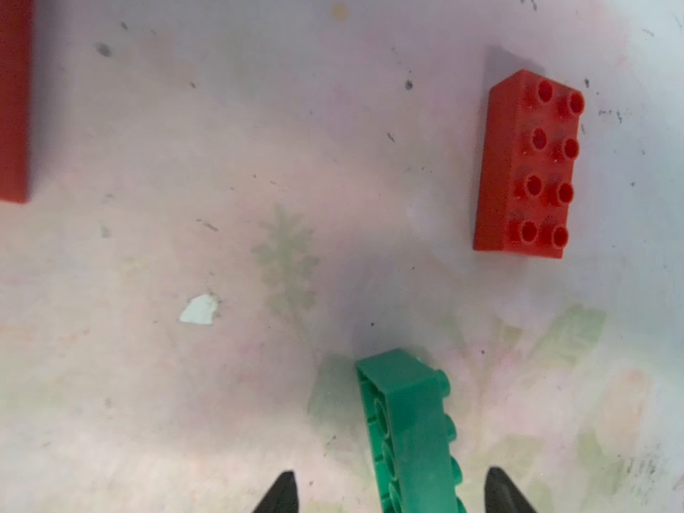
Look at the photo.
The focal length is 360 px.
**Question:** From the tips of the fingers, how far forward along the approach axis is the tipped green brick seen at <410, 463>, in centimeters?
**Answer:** Approximately 1.6 cm.

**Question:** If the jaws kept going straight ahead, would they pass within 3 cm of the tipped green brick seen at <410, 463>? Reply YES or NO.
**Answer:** YES

